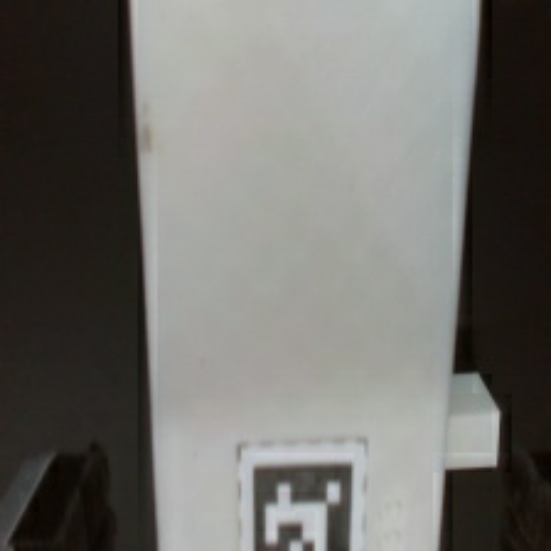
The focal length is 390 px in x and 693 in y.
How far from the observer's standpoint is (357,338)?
0.239 ft

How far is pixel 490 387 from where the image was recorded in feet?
0.834

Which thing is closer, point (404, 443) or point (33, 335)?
point (404, 443)

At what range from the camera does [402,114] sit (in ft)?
0.222

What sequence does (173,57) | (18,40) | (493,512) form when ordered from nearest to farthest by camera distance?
1. (173,57)
2. (18,40)
3. (493,512)

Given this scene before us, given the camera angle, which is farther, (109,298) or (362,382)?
(109,298)

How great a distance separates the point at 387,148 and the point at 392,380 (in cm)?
2.5

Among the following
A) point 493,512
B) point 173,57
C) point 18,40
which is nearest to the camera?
point 173,57

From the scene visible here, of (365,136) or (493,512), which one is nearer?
(365,136)

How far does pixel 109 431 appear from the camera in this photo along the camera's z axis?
267mm

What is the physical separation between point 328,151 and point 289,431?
0.102 ft

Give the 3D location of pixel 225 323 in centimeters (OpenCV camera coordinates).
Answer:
(-1.0, 0.5, 7.2)

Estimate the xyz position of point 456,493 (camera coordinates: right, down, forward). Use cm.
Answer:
(12.1, 8.5, 26.6)

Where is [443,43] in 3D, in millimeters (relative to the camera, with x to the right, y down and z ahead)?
(28, -22, 66)

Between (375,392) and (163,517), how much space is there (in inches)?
1.76

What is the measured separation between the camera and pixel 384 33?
66 millimetres

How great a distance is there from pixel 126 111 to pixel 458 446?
225mm

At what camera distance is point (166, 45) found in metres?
0.066

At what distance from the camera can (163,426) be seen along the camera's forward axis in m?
0.075

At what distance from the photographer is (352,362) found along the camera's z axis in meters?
0.074

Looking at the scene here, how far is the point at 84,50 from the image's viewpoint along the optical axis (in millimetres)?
226

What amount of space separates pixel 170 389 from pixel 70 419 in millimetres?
232
